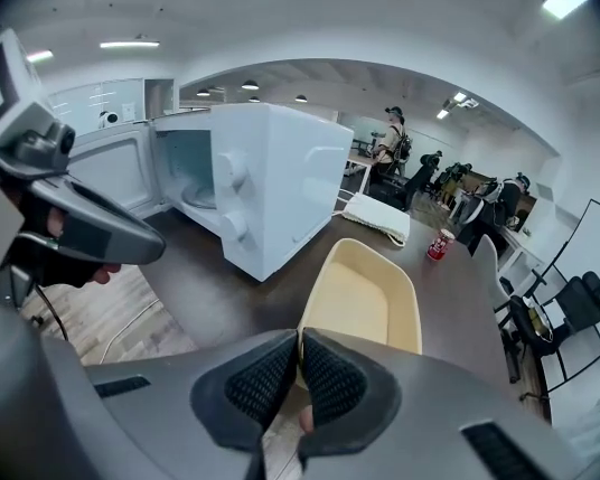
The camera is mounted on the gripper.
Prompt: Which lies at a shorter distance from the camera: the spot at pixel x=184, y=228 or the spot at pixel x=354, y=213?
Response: the spot at pixel x=184, y=228

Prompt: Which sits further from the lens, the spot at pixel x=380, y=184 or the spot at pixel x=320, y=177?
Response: the spot at pixel x=380, y=184

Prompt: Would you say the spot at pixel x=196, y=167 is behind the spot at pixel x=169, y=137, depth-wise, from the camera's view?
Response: yes

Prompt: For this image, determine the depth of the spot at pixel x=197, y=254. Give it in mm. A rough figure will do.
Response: approximately 318 millimeters

